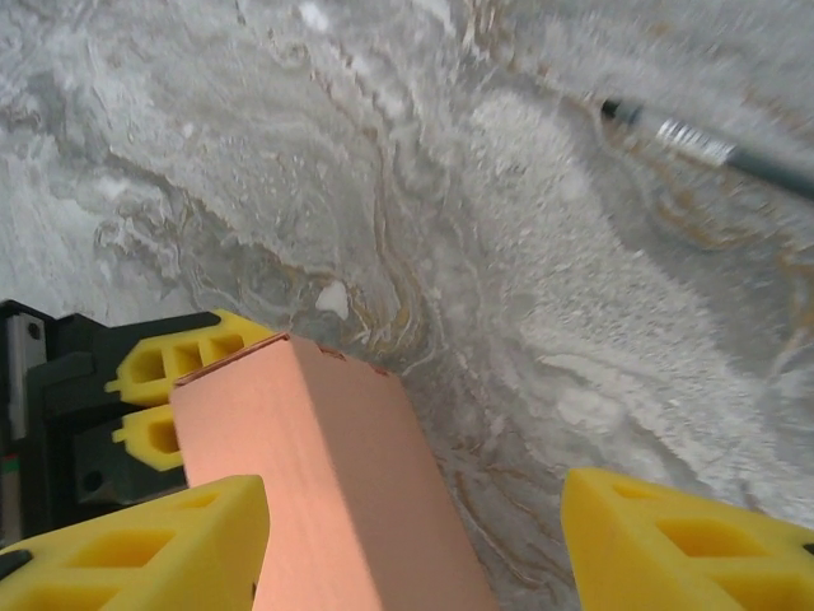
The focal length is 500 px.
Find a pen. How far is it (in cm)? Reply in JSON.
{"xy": [712, 143], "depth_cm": 19.1}
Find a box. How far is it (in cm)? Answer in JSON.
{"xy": [317, 471], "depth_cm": 12.7}
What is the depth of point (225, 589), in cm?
7.6
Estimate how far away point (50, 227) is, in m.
0.395
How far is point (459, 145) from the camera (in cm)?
24.1
